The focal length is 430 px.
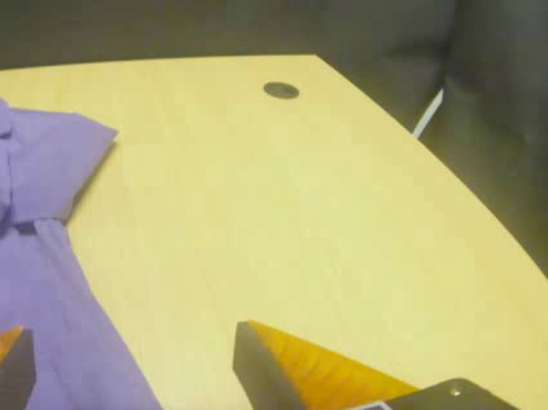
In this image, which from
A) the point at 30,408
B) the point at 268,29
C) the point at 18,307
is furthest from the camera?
the point at 268,29

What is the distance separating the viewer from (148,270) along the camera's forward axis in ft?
0.949

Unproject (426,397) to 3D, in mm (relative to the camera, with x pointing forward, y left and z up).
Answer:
(94, -45, -57)

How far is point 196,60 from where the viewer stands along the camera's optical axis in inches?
24.25

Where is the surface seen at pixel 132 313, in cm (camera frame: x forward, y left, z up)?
(25.9, 8.8, -8.5)

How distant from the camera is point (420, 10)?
636mm

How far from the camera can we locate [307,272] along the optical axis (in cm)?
32.0

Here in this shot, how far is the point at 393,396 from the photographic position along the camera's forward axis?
0.343 ft

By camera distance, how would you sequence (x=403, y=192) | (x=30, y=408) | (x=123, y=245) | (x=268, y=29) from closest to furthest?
(x=30, y=408)
(x=123, y=245)
(x=403, y=192)
(x=268, y=29)

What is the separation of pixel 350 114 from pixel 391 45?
0.263 m

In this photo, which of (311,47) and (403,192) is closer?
(403,192)

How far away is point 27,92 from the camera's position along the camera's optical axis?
1.526ft

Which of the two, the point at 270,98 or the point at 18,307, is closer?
the point at 18,307

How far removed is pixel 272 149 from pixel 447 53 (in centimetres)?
47.1

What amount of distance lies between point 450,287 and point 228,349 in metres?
0.194

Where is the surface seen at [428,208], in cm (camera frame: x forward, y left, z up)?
(40.5, -15.9, -0.9)

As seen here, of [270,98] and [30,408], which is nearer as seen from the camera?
[30,408]

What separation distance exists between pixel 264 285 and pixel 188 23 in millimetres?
498

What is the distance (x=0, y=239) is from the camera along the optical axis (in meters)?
0.260

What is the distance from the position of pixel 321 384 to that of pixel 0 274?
0.780ft

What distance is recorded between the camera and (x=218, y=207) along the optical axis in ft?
1.170

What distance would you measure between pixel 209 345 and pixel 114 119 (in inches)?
12.50

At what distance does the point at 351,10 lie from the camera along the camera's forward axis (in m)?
0.648
